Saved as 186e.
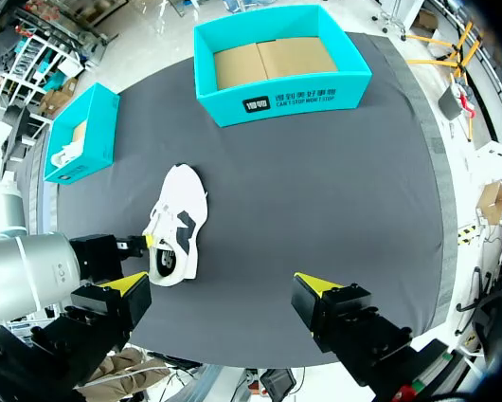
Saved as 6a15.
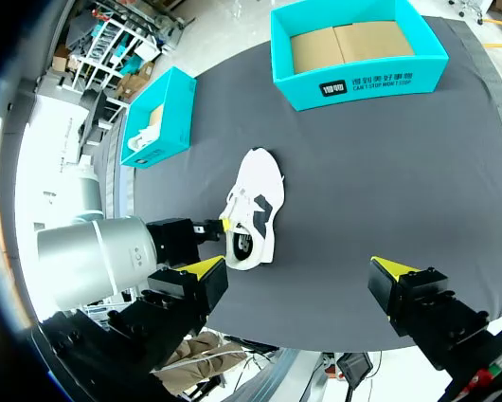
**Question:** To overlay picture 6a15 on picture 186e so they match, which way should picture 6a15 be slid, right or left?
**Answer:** left

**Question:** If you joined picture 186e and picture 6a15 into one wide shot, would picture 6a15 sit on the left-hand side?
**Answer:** yes

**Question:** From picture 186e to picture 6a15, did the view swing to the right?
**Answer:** no

